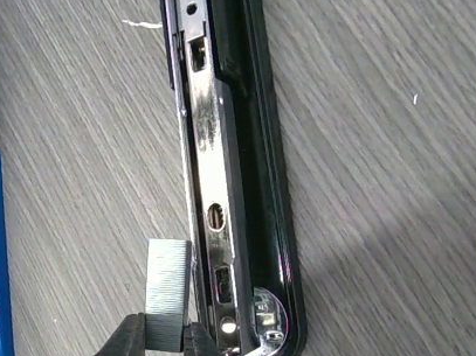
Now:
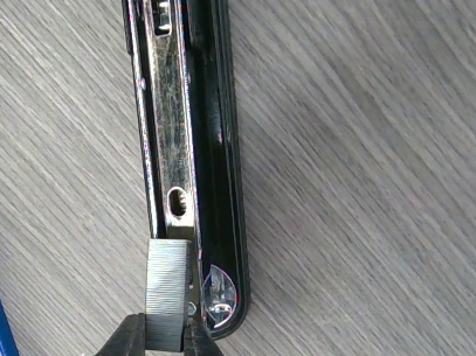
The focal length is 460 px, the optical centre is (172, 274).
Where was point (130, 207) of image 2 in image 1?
[110, 192]
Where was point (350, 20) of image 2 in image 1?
[295, 45]
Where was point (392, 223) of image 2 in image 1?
[318, 234]
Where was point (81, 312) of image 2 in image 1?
[61, 281]
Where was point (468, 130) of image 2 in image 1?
[392, 150]
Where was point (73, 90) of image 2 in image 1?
[86, 92]
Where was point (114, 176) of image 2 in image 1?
[102, 165]
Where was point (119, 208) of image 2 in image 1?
[102, 192]
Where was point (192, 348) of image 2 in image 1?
on the gripper
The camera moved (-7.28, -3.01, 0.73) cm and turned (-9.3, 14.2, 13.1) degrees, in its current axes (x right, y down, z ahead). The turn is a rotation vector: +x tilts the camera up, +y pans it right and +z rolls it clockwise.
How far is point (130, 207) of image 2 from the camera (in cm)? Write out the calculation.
In image 1: (110, 192)
Lens distortion: small
Corrected for the turn = (110, 192) rotated by (9.3, -14.2, -13.1) degrees = (-46, 135)
Shift in x = -46 - 130 = -176 px
Pixels from centre = -46 - 172 = -218 px
Depth = (focal length * move right - pixels from centre * move ahead) / shift = (460 * (-7.28) - (-218) * 0.73) / (-176) = (-3348.8 - (-159.14)) / (-176) = -3189.66 / (-176) = 18.1 cm
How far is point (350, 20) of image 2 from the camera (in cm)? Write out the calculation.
In image 1: (295, 45)
Lens distortion: small
Corrected for the turn = (295, 45) rotated by (9.3, -14.2, -13.1) degrees = (118, -62)
Shift in x = 118 - 350 = -232 px
Pixels from centre = 118 - 172 = -54 px
Depth = (focal length * move right - pixels from centre * move ahead) / shift = (460 * (-7.28) - (-54) * 0.73) / (-232) = (-3348.8 - (-39.42)) / (-232) = -3309.38 / (-232) = 14.3 cm
